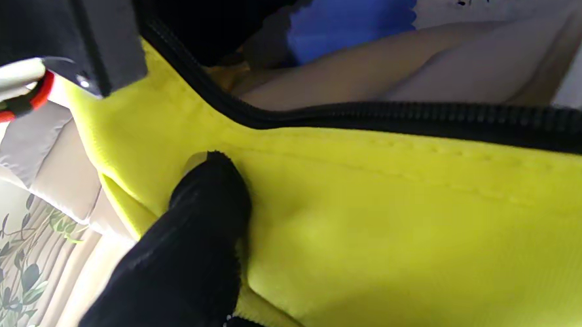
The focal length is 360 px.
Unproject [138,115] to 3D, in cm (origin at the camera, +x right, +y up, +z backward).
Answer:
(-5.3, 1.7, -12.2)

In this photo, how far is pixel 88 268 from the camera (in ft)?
2.006

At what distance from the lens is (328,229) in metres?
0.097

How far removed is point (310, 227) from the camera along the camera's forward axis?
0.099m

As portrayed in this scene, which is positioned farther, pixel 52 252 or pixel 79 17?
pixel 52 252

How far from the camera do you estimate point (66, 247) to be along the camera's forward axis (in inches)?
24.98

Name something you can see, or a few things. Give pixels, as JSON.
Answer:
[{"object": "black zipper", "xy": [455, 121]}]

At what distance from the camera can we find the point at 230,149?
0.115 meters

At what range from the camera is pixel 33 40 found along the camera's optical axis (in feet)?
0.306

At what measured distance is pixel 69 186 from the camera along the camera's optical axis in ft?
2.225

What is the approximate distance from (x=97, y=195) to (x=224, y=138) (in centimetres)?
64.7

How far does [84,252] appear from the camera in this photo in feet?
2.046

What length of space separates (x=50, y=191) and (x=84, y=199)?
90 millimetres

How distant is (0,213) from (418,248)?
2.854 feet

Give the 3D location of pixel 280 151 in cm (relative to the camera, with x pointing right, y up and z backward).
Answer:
(-0.3, 0.4, -10.7)
